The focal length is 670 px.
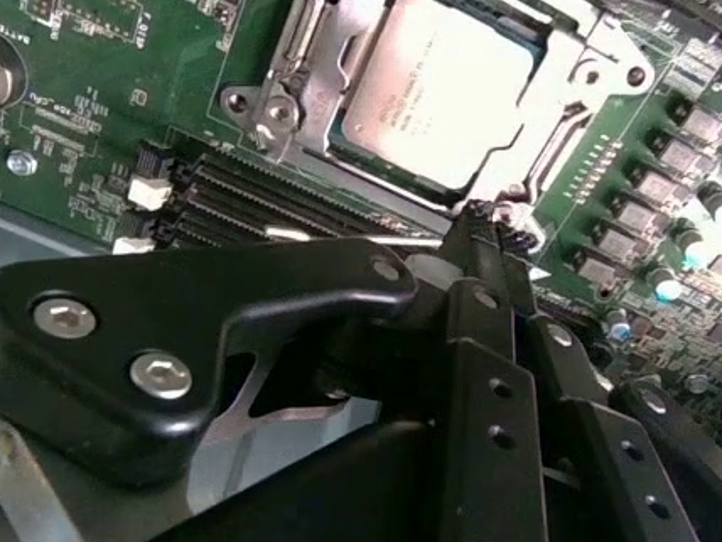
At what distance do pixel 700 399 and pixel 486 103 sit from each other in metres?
0.135

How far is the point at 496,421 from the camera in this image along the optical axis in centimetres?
8.2

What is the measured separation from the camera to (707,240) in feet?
0.629

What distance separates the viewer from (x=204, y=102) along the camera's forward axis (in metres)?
0.194

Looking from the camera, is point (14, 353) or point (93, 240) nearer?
point (14, 353)

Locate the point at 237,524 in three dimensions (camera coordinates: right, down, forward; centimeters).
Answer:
(-1.2, 2.5, 6.5)

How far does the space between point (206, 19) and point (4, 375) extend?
0.441 ft

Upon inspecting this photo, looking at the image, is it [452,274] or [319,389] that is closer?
[319,389]

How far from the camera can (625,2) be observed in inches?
6.53

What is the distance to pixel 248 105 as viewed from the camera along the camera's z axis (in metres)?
0.192

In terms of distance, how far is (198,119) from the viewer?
0.644 feet

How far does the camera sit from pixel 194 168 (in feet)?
0.642

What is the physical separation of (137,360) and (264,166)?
0.132m

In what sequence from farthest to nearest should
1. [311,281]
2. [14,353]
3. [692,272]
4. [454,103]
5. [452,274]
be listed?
[692,272] > [454,103] > [452,274] > [311,281] > [14,353]

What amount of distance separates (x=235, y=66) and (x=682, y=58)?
120 millimetres

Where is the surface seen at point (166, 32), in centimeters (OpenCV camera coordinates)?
(-5.1, -6.3, 18.6)

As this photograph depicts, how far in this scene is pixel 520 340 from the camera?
0.119 metres
